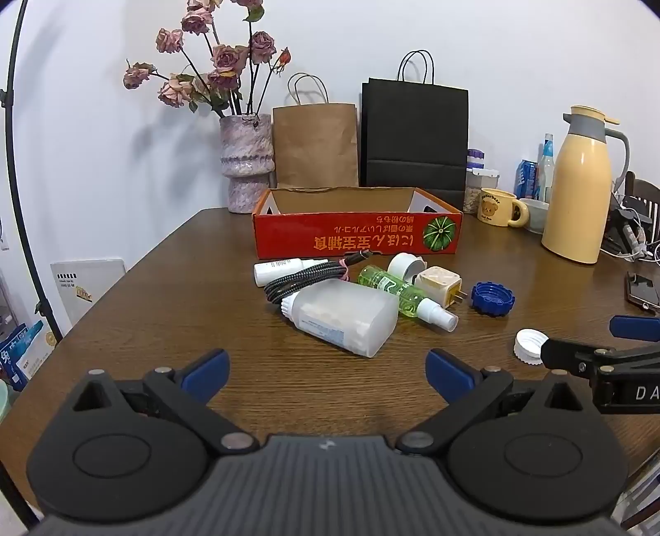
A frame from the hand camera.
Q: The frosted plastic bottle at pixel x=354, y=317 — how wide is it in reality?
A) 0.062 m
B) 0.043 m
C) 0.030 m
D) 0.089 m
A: A)
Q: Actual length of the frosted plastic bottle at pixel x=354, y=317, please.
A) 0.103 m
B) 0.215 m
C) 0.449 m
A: A)
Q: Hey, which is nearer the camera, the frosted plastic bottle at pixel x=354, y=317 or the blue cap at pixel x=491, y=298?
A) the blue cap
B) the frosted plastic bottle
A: B)
